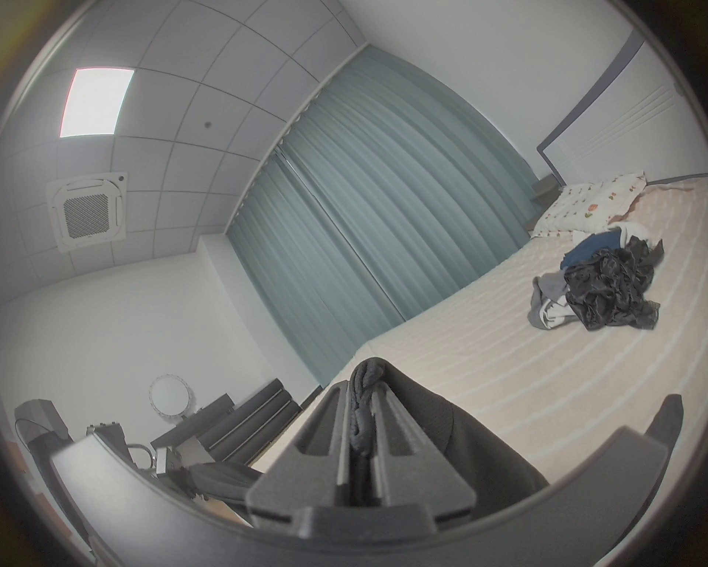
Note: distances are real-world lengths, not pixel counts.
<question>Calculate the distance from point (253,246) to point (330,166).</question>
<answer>About 1.60 meters.</answer>
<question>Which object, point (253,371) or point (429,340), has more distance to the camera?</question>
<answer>Point (253,371).</answer>
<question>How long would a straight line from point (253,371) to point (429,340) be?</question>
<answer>About 2.49 meters.</answer>
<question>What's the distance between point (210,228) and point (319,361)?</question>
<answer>About 2.62 meters.</answer>
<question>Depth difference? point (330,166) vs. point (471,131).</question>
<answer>About 0.61 meters.</answer>
